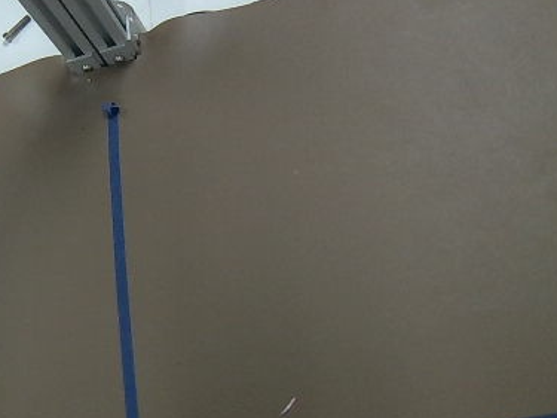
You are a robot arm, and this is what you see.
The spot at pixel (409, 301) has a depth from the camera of 50.1 cm.
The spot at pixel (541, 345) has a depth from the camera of 47.1 cm.
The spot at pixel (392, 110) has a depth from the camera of 56.4 cm.
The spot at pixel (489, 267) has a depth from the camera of 49.9 cm.
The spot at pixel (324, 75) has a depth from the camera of 59.1 cm.
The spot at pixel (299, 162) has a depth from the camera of 56.4 cm.
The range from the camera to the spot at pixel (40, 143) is 62.7 cm.
